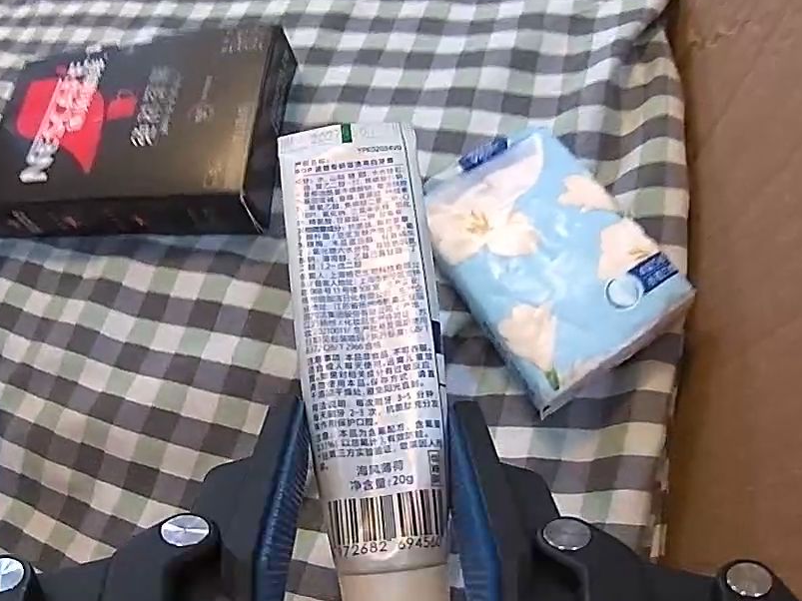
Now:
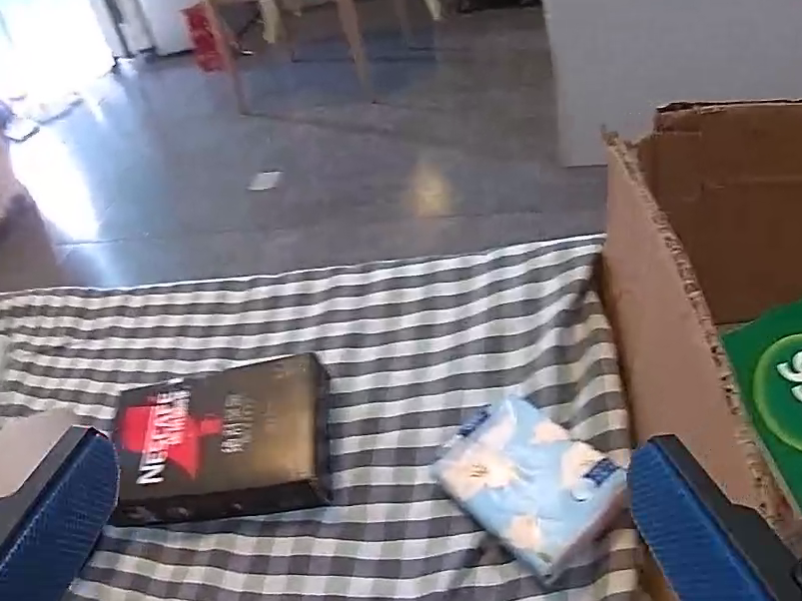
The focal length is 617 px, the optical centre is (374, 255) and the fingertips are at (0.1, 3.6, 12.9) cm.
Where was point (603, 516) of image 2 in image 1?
[643, 338]
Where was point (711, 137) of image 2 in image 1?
out of view
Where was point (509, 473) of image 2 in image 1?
[522, 238]
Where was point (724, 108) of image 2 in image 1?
out of view
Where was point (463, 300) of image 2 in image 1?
out of view
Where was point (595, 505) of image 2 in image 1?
[639, 319]
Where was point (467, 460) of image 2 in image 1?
[464, 205]
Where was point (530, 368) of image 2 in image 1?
[568, 102]
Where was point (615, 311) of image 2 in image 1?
[689, 63]
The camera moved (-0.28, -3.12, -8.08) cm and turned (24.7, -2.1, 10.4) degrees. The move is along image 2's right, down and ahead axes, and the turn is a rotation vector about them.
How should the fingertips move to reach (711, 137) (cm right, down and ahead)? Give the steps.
Same point in image 1: out of view, so can't triangulate
Estimated depth ~ 27.0 cm
Right of the camera ~ 16.8 cm
Down from the camera ~ -5.9 cm
From the fingertips = (right, down, depth) - fingertips = (16.8, -5.9, 27.0) - (0.1, 3.6, 12.9) = (16.7, -9.5, 14.1) cm
Is that point where the fingertips would close? no
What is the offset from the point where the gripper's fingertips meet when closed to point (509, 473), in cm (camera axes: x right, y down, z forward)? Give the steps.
Same point in image 1: (522, 238)
Lens distortion: too large to triangulate
Estimated depth ~ 23.7 cm
Right of the camera ~ 5.5 cm
Down from the camera ~ 8.9 cm
From the fingertips = (right, down, depth) - fingertips = (5.5, 8.9, 23.7) - (0.1, 3.6, 12.9) = (5.4, 5.3, 10.8) cm
Is that point where the fingertips would close? no
